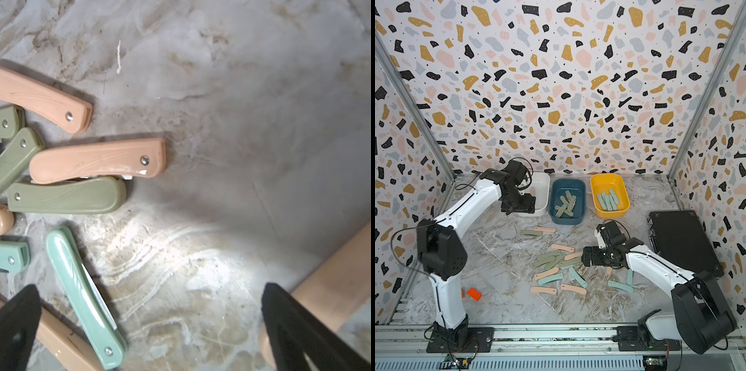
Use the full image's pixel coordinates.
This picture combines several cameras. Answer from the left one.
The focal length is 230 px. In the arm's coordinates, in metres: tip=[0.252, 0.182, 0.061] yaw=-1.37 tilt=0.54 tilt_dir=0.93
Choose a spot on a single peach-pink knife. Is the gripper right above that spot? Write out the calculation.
Single peach-pink knife: pixel (367, 263)
Where the gripper would land: (181, 250)
Error right in the image ~ 0.086 m
Error up in the image ~ 0.011 m (measured parallel to the ground, though from here the point appears below the landing spot)
Image right, in the arm's axes = (cos(yaw), sin(yaw)) = (cos(-1.37), sin(-1.37)) = (0.199, -0.980)
Image up, in the arm's axes = (-sin(yaw), cos(yaw)) = (0.980, 0.199)
Move = error right * image right + error up * image up = 0.086 * (0.199, -0.980) + 0.011 * (0.980, 0.199) = (0.028, -0.082) m
New position = tip + move = (0.252, 0.182) + (0.028, -0.082) = (0.280, 0.100) m
Distance to move = sqrt(0.028**2 + (-0.082)**2) = 0.087 m
Lined up (within 0.02 m)? 0.087 >= 0.02, so no
